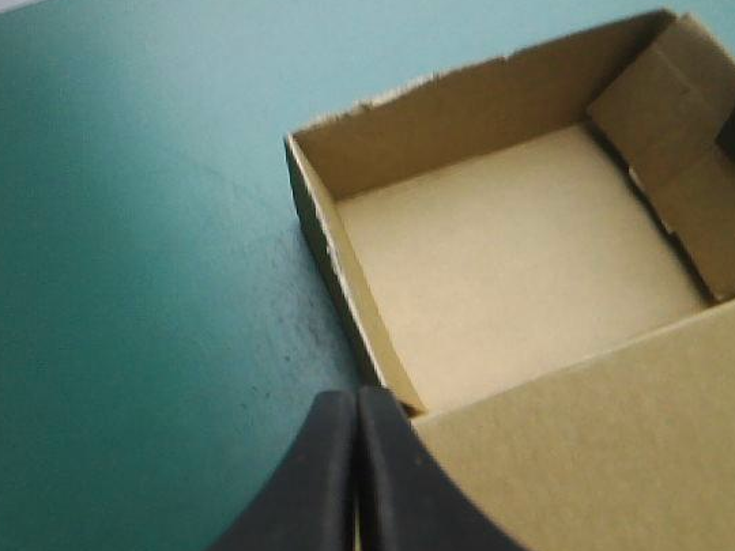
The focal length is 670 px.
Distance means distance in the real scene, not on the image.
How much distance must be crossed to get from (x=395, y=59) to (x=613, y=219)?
0.221 meters

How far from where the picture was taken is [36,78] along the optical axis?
55.5 centimetres

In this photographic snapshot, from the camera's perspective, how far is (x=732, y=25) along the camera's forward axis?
1.916 feet

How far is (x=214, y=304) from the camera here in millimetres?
472

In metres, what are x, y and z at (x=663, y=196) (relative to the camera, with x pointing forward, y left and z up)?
(0.487, -0.210, 0.056)

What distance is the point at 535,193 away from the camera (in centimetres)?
50.8

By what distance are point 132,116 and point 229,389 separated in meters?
0.245

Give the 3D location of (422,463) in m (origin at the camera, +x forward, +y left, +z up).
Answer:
(0.090, -0.007, -0.025)

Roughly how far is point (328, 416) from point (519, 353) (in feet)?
1.218

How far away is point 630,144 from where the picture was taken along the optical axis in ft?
1.632

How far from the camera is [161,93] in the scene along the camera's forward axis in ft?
1.803

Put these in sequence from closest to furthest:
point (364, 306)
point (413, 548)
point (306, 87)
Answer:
point (413, 548) → point (364, 306) → point (306, 87)

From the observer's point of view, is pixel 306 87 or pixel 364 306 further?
pixel 306 87

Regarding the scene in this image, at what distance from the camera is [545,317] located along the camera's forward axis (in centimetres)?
46.7

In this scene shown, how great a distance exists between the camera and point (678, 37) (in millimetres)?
436

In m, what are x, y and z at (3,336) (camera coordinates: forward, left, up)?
(0.460, 0.250, -0.042)

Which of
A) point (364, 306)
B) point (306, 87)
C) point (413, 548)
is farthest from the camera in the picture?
point (306, 87)

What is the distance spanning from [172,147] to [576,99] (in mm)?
310

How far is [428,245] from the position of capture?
490mm

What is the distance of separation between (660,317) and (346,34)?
339mm

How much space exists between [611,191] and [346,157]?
205 mm

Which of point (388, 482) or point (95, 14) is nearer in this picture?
point (388, 482)
